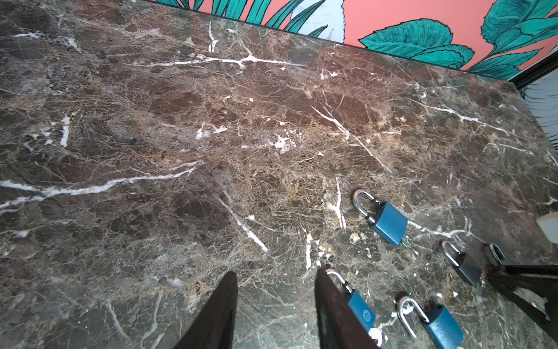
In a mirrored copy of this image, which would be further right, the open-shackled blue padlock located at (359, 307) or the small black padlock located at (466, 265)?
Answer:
The open-shackled blue padlock
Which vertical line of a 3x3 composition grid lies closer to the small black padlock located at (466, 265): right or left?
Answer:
Right
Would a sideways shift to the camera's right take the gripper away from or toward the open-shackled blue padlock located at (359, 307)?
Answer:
Toward
